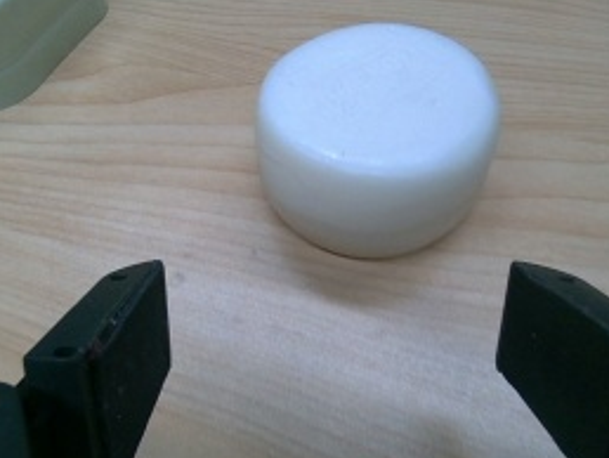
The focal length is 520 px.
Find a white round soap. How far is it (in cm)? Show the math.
Pixel: (378, 135)
Edge pixels: (258, 141), (494, 141)
Span in the image = 494 - 258 = 236 px
Physical span ~ 5.9 cm
Depth = focal length * physical span / span in the image = 520 * 5.9 / 236 = 13.0 cm
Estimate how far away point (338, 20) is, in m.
0.21
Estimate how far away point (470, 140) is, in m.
0.12
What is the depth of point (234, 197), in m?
0.16
